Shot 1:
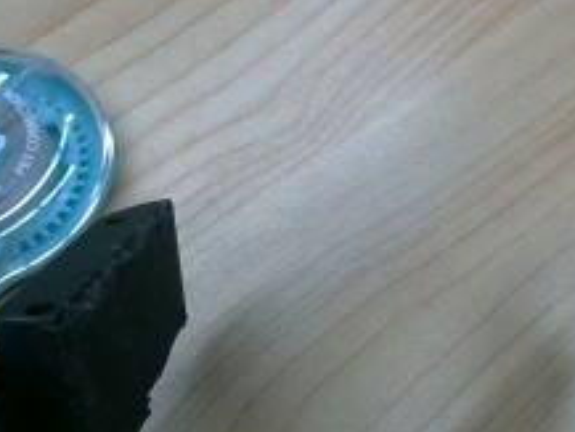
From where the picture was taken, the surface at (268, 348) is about 4.3 inches away.
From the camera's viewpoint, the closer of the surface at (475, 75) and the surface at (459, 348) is the surface at (459, 348).
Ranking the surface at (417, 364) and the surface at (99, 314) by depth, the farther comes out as the surface at (417, 364).
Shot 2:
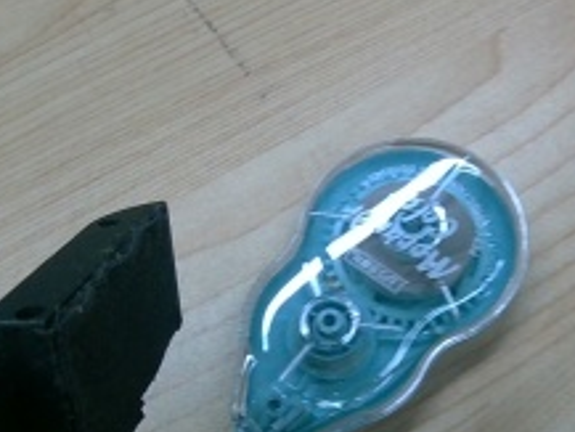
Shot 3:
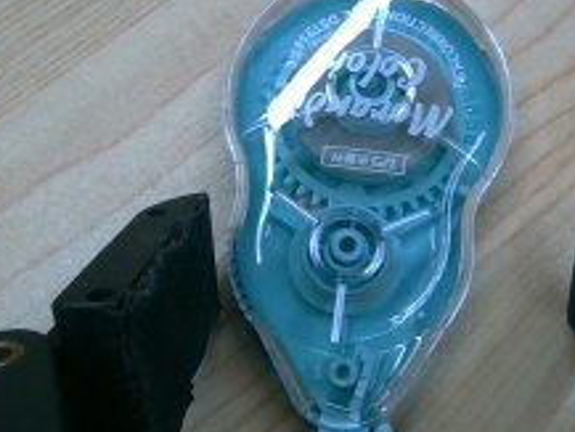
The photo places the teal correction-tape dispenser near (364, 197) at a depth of 3.7 inches.
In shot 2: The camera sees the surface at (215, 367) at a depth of 5.1 inches.
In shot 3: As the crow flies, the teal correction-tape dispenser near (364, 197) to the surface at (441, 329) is 1.0 inches.
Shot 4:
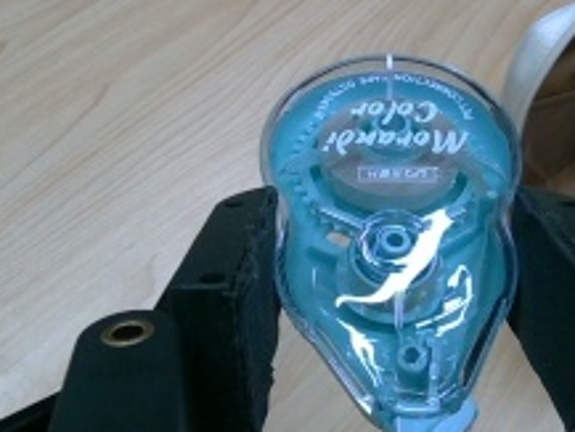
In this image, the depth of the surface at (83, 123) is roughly 11.8 inches.
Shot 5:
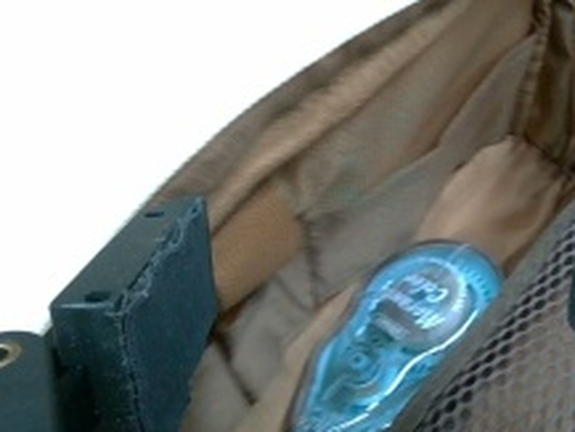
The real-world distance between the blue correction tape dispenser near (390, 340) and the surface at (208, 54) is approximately 6.2 inches.
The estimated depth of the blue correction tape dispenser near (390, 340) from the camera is 7.1 inches.
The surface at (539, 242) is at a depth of 6.3 inches.
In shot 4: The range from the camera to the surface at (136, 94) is 12.2 inches.
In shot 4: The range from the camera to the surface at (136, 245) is 10.3 inches.
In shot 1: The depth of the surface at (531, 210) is 4.6 inches.
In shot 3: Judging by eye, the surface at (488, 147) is 3.6 inches from the camera.
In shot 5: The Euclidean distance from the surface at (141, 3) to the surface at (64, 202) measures 4.3 inches.
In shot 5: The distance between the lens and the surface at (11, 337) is 3.0 inches.
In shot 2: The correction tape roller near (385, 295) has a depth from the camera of 4.7 inches.
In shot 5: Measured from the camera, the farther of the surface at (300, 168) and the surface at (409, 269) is the surface at (409, 269).
